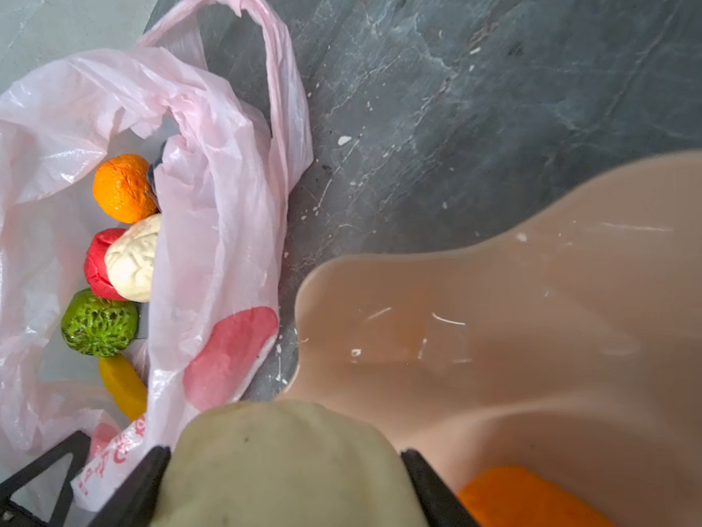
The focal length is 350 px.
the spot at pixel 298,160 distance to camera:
7.8 in
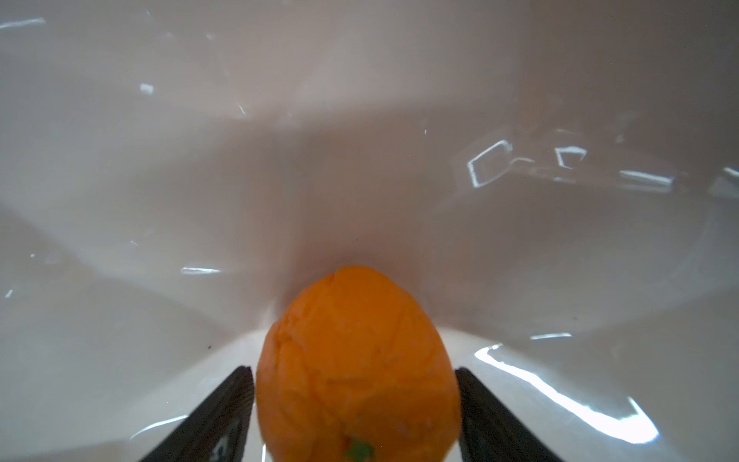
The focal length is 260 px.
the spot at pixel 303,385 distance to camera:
2.7 in
